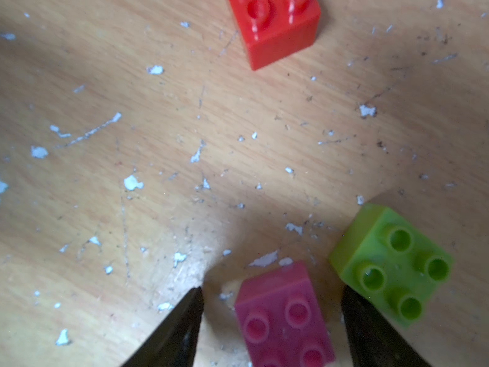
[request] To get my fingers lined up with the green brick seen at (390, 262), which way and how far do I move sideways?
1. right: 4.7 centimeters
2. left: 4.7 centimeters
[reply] 1
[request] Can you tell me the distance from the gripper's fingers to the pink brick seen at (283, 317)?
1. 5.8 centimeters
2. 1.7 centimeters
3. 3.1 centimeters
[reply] 2
